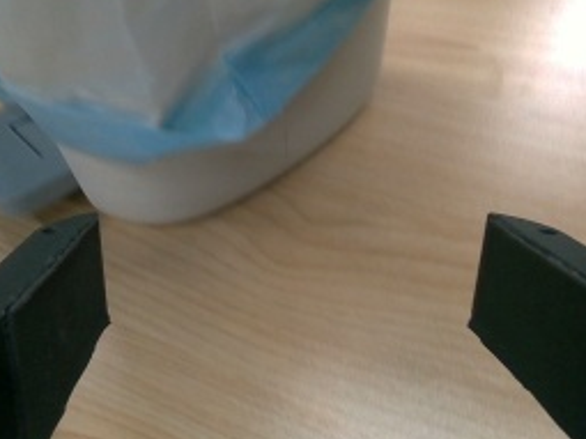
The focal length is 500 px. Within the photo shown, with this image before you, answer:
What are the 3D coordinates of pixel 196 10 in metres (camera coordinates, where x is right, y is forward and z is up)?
(-0.025, 0.127, 0.054)

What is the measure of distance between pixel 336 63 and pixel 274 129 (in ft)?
0.135

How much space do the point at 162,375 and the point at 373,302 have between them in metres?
0.079

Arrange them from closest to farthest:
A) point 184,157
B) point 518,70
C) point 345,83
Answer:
1. point 184,157
2. point 345,83
3. point 518,70

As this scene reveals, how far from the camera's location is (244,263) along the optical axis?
0.198 metres

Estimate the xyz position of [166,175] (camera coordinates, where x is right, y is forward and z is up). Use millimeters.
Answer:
(-47, 181, 16)

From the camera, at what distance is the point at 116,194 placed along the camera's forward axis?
19.1 centimetres

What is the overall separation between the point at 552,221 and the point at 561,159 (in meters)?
0.038

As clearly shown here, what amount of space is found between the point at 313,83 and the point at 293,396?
0.119 m

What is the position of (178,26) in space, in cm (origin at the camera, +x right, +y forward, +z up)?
(-3.0, 12.8, 5.1)

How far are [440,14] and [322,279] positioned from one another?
21.4 cm

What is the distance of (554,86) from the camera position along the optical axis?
267 mm

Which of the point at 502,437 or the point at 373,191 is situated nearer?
the point at 502,437

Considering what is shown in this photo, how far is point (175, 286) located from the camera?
0.630 feet

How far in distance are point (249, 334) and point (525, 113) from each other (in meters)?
0.175

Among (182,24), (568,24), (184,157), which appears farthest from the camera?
(568,24)

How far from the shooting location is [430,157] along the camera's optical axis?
0.770ft

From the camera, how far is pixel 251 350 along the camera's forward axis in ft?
0.570

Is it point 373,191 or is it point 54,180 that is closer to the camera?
point 54,180

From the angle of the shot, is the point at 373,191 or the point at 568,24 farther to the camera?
the point at 568,24

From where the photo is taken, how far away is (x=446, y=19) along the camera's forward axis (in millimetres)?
318

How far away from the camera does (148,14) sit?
0.123 meters

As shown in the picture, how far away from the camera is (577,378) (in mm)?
77
